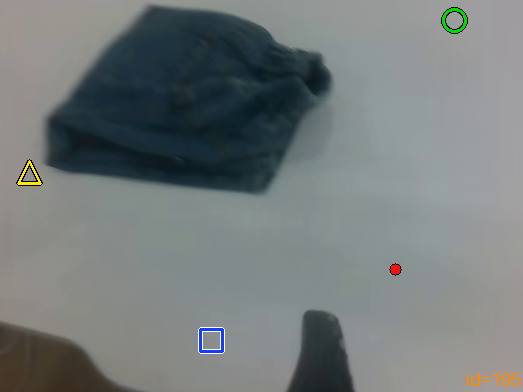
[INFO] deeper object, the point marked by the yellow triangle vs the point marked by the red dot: the point marked by the yellow triangle
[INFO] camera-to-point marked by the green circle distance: 62.5 cm
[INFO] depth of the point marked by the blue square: 45.5 cm
